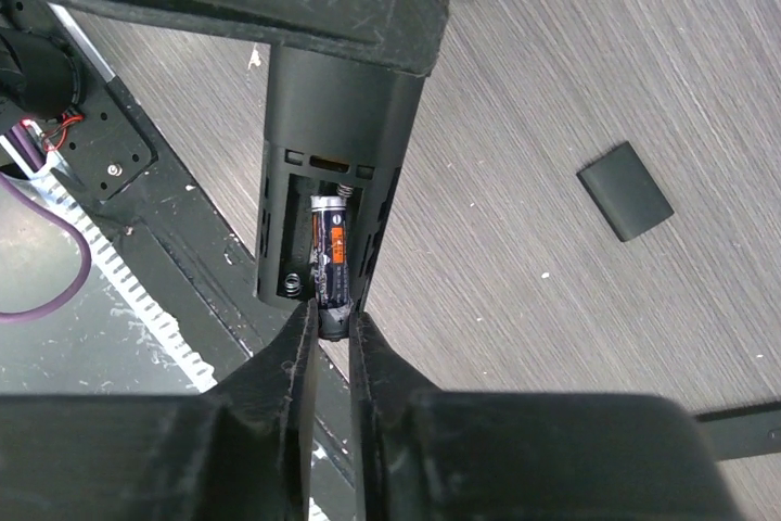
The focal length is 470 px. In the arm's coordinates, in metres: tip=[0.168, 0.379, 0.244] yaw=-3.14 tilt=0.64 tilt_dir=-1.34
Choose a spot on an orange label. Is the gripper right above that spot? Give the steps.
Orange label: at (338, 249)
Where the gripper would land: (388, 208)
Offset right in the image ≈ 0.002 m
Offset up in the image ≈ 0.022 m, after correcting for the viewing angle (in raw pixels, the point is below the landing spot)
Image right, in the arm's axes = (cos(yaw), sin(yaw)) = (cos(-3.14), sin(-3.14)) = (-1.000, -0.002)
Image up, in the arm's axes = (-sin(yaw), cos(yaw)) = (0.002, -1.000)
Move = offset right × image right + offset up × image up = 0.002 × (-1.000, -0.002) + 0.022 × (0.002, -1.000) = (-0.002, -0.022) m
New position = tip + move = (0.168, 0.379) + (-0.002, -0.022) = (0.166, 0.357) m
Distance to move = √((-0.002)² + (-0.022)²) = 0.022 m
Lined up (within 0.02 m)? 0.022 ≥ 0.02, so no
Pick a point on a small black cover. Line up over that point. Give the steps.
Small black cover: at (616, 179)
Where the gripper would land: (388, 208)
Offset right in the image ≈ 0.161 m
Offset up in the image ≈ 0.028 m
Image right, in the arm's axes = (cos(yaw), sin(yaw)) = (cos(-3.14), sin(-3.14)) = (-1.000, -0.002)
Image up, in the arm's axes = (-sin(yaw), cos(yaw)) = (0.002, -1.000)
Move = offset right × image right + offset up × image up = 0.161 × (-1.000, -0.002) + 0.028 × (0.002, -1.000) = (-0.161, -0.028) m
New position = tip + move = (0.168, 0.379) + (-0.161, -0.028) = (0.007, 0.351) m
Distance to move = √((-0.161)² + (-0.028)²) = 0.163 m
Lined up to begin with (within 0.02 m)? 0.163 ≥ 0.02, so no
